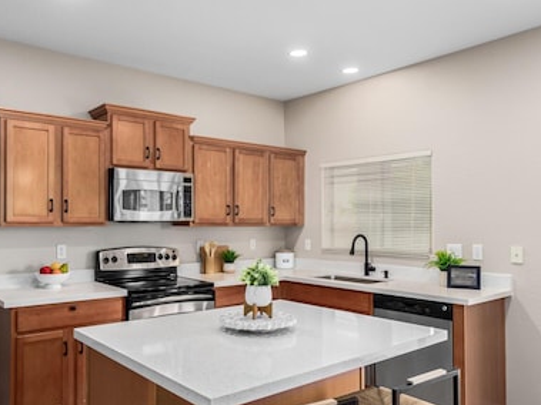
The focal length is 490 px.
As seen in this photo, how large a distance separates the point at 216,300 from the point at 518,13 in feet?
9.83

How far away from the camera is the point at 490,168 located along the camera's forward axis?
12.5 feet

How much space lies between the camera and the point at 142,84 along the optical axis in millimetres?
4340

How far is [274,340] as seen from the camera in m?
2.06

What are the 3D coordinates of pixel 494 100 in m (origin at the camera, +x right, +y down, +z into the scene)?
(1.67, -0.77, 3.81)

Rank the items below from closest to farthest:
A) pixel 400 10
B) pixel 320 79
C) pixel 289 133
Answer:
pixel 400 10 < pixel 320 79 < pixel 289 133

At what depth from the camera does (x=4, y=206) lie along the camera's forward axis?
3257 millimetres

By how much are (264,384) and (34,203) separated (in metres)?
2.61

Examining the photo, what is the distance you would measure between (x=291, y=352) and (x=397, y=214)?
284cm

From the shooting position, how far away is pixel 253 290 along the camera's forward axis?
2.23 metres

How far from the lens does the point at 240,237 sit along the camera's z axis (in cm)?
508

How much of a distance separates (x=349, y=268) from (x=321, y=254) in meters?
0.38

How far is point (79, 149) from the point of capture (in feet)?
11.9

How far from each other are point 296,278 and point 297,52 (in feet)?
6.47

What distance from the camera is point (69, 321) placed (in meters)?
3.17

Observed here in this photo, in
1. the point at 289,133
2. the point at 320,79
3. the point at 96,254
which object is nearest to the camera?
the point at 96,254

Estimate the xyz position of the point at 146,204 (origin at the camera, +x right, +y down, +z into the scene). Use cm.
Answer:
(-105, 2, 399)

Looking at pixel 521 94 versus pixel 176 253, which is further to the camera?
pixel 176 253

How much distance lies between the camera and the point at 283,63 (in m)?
4.22

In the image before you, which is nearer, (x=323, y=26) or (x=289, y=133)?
(x=323, y=26)

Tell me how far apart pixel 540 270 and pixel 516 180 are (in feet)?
2.16

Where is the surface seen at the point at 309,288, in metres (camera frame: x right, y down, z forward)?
(0.34, 0.78, 4.39)
